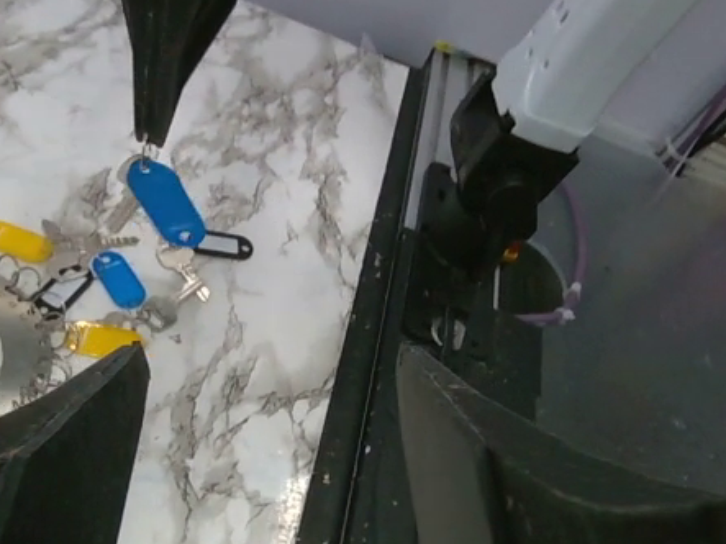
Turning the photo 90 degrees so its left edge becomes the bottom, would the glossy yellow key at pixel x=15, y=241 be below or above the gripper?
Below
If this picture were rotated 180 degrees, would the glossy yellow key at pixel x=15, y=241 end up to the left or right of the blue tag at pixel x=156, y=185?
Right
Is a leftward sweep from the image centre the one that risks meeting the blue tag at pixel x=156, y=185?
Yes
